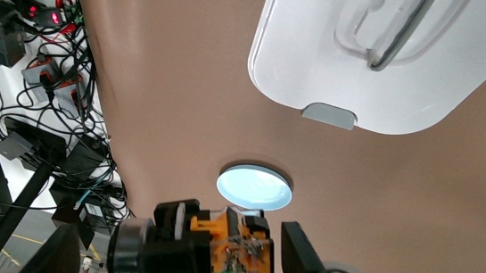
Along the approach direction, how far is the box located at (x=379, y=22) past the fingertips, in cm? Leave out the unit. 18.1
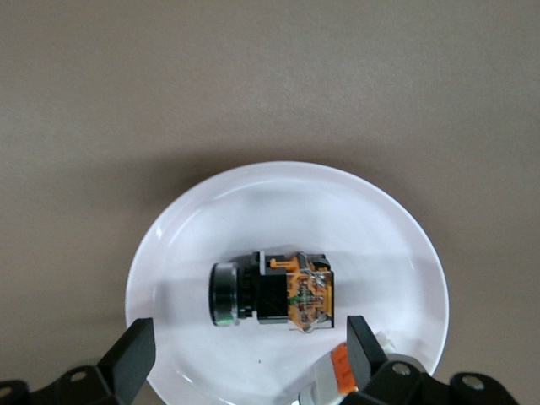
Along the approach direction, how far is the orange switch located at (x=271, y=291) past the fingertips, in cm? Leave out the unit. 1.3
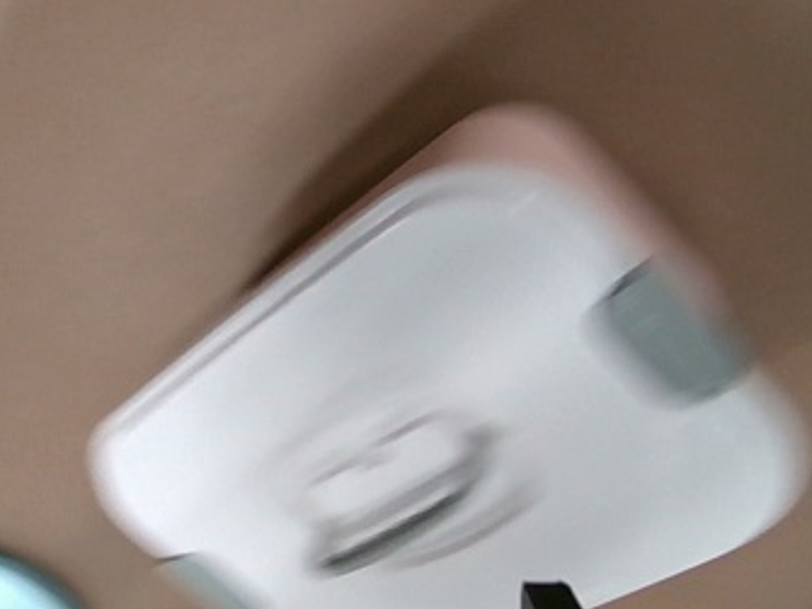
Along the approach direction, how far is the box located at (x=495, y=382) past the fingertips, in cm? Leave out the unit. 25.4
